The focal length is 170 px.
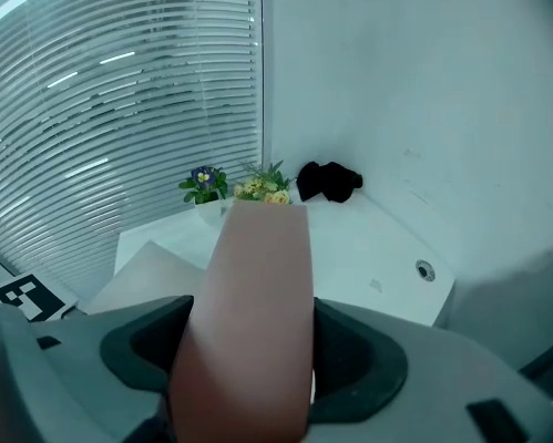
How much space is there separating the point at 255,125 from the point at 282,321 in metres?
0.530

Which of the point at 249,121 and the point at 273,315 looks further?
the point at 249,121

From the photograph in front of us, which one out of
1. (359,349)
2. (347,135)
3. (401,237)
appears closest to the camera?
(359,349)

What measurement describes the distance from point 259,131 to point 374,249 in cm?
46.5

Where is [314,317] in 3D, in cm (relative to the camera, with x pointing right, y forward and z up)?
(2.0, 7.8, -4.7)

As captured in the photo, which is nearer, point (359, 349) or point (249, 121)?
point (359, 349)

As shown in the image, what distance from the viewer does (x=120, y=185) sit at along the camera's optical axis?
337 mm

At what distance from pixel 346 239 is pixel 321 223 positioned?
81 millimetres

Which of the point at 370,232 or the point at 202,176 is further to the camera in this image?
the point at 370,232

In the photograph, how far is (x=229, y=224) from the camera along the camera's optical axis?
0.338 feet

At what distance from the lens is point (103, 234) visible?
36.5cm

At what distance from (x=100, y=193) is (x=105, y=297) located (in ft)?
0.993

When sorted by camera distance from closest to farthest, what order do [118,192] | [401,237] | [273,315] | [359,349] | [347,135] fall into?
1. [359,349]
2. [273,315]
3. [118,192]
4. [401,237]
5. [347,135]

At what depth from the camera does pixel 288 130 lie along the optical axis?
1.641 ft

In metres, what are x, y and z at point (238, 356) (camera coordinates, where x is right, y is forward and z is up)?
(-0.014, 0.059, -0.058)

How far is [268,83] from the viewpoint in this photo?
0.376m

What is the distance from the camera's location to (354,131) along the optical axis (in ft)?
1.701

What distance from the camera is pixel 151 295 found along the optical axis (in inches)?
8.94

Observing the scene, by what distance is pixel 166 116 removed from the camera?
0.323 metres

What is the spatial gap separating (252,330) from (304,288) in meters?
0.034

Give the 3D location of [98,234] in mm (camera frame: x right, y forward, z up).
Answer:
(-553, 352, -47)

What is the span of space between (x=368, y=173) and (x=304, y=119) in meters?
0.284

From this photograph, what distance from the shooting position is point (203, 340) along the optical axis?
0.061 m
